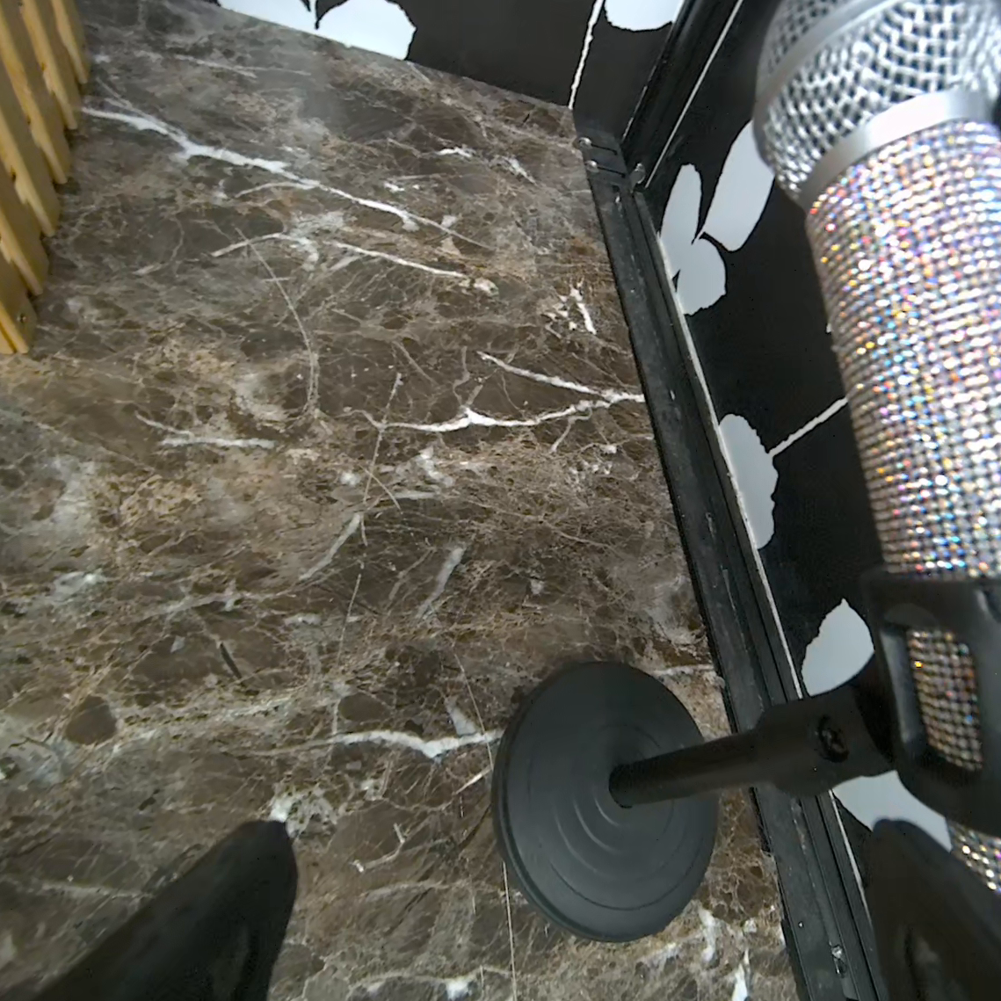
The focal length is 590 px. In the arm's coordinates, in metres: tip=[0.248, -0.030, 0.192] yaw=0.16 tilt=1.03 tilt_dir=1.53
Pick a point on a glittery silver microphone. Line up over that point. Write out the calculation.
Glittery silver microphone: at (886, 39)
Spot straight below the gripper: (428, 863)
Error right in the image ≈ 0.039 m
Error up in the image ≈ 0.127 m
Image right, in the arm's axes = (cos(yaw), sin(yaw)) = (cos(0.16), sin(0.16)) = (0.987, 0.159)
Image up, in the arm's axes = (-sin(yaw), cos(yaw)) = (-0.159, 0.987)
Move = error right × image right + error up × image up = 0.039 × (0.987, 0.159) + 0.127 × (-0.159, 0.987) = (0.018, 0.132) m
Goal = tip + move = (0.248, -0.030) + (0.018, 0.132) = (0.266, 0.102) m
Distance to move = √(0.018² + 0.132²) = 0.133 m
Lined up to begin with (within 0.02 m)? 0.133 ≥ 0.02, so no
